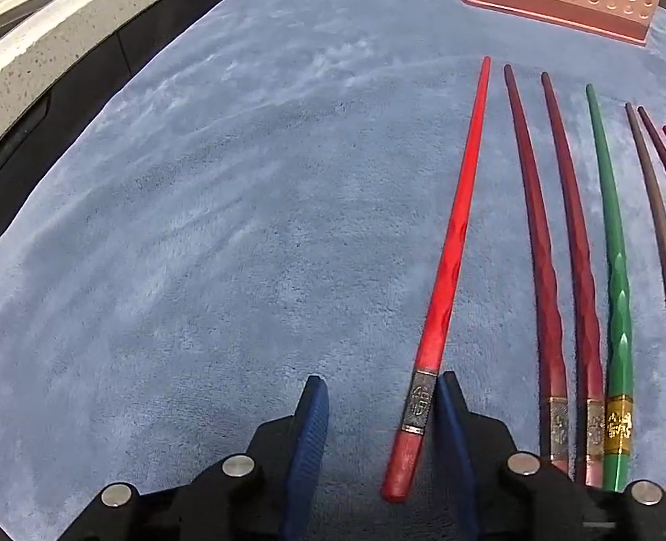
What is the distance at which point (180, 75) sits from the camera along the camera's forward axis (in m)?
0.242

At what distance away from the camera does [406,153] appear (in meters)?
0.177

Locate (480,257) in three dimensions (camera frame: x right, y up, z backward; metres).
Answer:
(0.053, 0.005, -0.144)

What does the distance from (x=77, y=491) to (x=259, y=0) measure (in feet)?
1.242

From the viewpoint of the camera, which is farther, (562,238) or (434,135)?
(434,135)

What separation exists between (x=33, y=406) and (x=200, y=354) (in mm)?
77

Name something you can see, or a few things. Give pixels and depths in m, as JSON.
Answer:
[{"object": "blue mat", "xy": [174, 244], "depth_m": 0.160}, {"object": "bright red chopstick", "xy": [450, 272], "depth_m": 0.141}]

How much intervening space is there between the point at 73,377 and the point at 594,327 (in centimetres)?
18.9

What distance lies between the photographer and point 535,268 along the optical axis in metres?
0.139

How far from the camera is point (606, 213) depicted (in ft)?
0.497

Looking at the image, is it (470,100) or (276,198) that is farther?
(470,100)

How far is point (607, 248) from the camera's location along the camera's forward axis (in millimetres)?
142

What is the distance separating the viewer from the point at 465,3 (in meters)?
0.292

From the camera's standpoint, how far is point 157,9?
0.331 meters

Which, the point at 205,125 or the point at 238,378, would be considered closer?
the point at 238,378

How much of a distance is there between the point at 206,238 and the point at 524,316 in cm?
12.2

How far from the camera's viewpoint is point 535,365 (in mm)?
120

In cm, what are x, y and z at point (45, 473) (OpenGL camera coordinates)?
(-10.6, -7.1, -11.1)
